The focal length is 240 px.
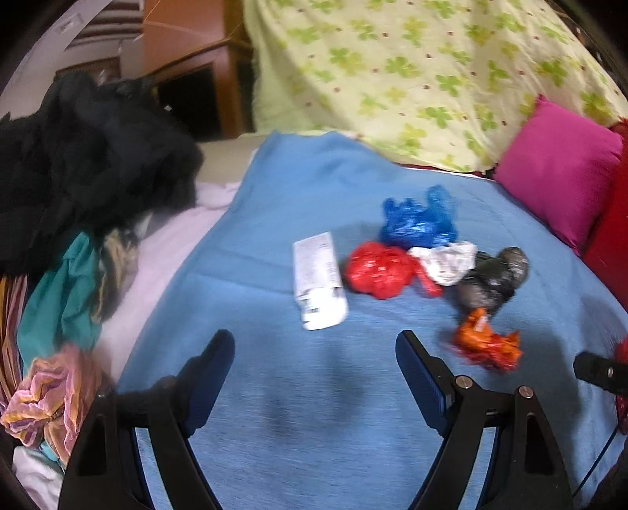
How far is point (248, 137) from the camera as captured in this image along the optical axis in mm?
654

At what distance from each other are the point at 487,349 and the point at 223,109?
943 mm

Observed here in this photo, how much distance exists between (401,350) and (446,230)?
0.225 metres

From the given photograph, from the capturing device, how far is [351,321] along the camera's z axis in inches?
9.19

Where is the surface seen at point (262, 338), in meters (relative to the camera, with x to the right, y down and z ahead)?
(-0.049, 0.067, 0.221)

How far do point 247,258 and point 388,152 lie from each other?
0.526m

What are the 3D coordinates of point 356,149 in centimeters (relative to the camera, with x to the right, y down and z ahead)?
(10.5, -28.7, 52.4)

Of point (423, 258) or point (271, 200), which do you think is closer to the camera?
point (423, 258)

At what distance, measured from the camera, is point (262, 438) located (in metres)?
0.151

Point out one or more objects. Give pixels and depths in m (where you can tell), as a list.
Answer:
- blue plastic bag (419, 217): 0.263 m
- dark grey bag (492, 278): 0.205 m
- flat white packet (320, 280): 0.234 m
- clover-print quilt (412, 70)
- blue blanket (274, 392): 0.182 m
- orange wrapper (487, 345): 0.173 m

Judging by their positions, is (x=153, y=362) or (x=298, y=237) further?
(x=298, y=237)

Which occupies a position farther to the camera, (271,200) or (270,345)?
(271,200)

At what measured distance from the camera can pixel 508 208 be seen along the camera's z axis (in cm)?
41.5

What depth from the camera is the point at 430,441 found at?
135 mm

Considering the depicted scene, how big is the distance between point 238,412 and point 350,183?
45.1 cm

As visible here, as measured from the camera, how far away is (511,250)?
21.6 cm

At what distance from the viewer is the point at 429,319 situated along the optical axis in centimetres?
23.0

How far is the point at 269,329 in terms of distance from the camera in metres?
0.229
